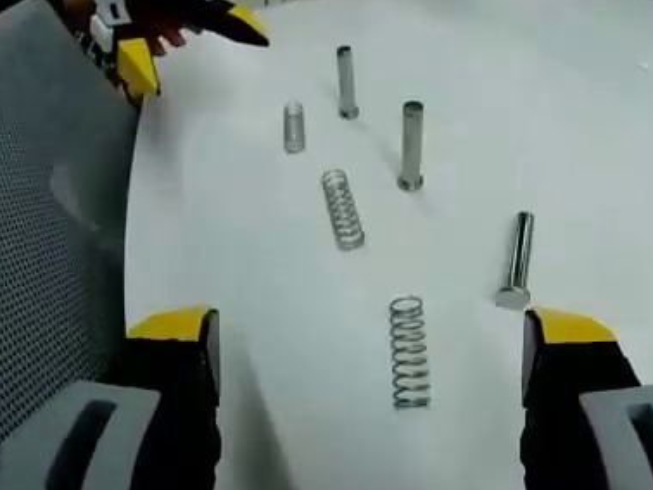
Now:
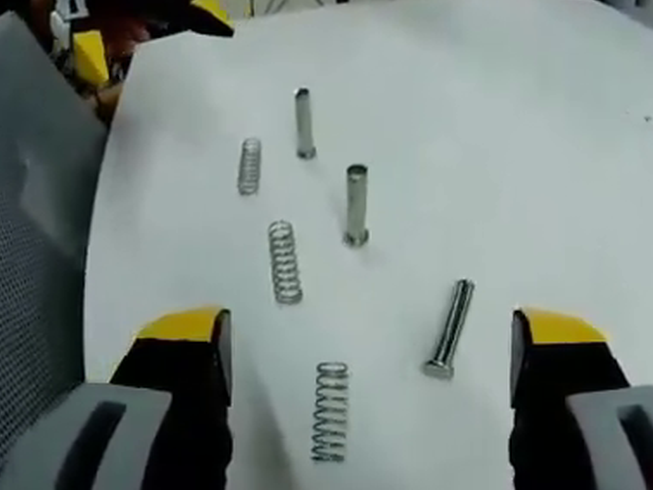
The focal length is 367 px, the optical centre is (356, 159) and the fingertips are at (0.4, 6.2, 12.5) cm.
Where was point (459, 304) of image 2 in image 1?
[522, 234]
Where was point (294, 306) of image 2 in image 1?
[357, 249]
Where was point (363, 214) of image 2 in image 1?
[420, 153]
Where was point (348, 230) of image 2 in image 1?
[402, 175]
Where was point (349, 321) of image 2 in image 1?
[415, 260]
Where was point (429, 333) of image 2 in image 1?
[496, 264]
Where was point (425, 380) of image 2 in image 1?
[499, 310]
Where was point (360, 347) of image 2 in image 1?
[430, 285]
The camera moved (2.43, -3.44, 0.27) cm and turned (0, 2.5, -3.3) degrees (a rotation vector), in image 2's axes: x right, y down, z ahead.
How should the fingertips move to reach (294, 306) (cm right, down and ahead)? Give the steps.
In image 1: (357, 249)
Lens distortion: too large to triangulate
Estimated depth ≈ 19.7 cm
Right of the camera ≈ -3.5 cm
Down from the camera ≈ 8.5 cm
Offset = (right, down, depth) - fingertips = (-3.5, 8.5, 19.7) - (0.4, 6.2, 12.5) = (-3.9, 2.3, 7.2) cm
Would closing now pinch that exact spot? no
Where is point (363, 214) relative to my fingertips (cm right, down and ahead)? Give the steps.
In image 1: (420, 153)
Lens distortion: small
With the camera's turn undone = (420, 153) rotated by (0, -2.5, 3.3) degrees = (404, 156)
Shift in y = 156 - 214 = -58 px
Pixels from centre = 156 - 159 = -3 px
Depth = (focal length · move down - pixels from centre · move ahead) / shift = (367 · (-3.44) - (-3) · 0.27) / (-58) = (-1262.48 - (-0.81)) / (-58) = -1261.67 / (-58) = 21.8 cm
Right of the camera = (x - centre x) · depth / focal length = (363 - 356) · 21.8 / 367 = 0.4 cm
Down from the camera = (y - centre y) · depth / focal length = (214 - 159) · 21.8 / 367 = 3.3 cm
Offset = (right, down, depth) - fingertips = (0.4, 3.3, 21.8) - (0.4, 6.2, 12.5) = (0.0, -2.9, 9.3) cm
Would closing now pinch that exact spot? no
